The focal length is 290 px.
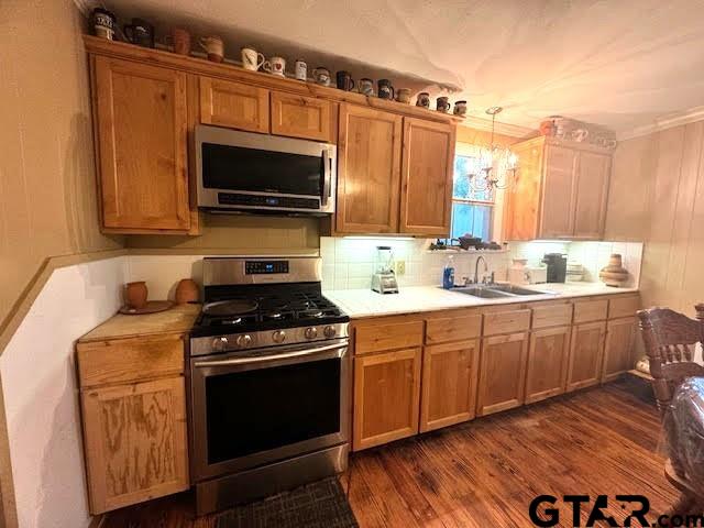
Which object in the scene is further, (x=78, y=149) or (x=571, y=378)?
(x=571, y=378)

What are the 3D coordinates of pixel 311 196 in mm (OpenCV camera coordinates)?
(-242, -407, 1773)

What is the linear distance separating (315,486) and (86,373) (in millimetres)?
1264

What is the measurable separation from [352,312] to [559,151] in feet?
8.37

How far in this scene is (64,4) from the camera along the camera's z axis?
124cm

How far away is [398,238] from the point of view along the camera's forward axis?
8.11 ft

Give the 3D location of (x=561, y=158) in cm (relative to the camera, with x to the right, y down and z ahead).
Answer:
(196, -98, 276)

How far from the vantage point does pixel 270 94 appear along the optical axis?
1.69 meters

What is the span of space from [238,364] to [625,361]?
3529mm

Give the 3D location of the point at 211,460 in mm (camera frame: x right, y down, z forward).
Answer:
(-689, 965, 1448)

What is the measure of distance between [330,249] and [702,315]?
78.8 inches

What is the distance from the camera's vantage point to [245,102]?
166 cm

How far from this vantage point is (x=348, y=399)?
1.71 m

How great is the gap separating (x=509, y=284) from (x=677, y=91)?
181cm

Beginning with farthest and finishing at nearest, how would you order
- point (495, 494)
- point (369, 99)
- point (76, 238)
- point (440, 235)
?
point (440, 235)
point (369, 99)
point (495, 494)
point (76, 238)

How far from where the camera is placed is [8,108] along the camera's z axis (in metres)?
0.92

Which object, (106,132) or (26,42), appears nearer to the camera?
(26,42)

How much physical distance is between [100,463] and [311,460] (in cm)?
97

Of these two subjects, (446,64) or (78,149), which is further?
(446,64)

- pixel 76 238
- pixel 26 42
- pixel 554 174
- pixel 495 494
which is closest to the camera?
pixel 26 42

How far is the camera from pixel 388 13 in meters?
1.44

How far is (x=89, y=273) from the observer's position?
1.37 metres

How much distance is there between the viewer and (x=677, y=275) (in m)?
2.63
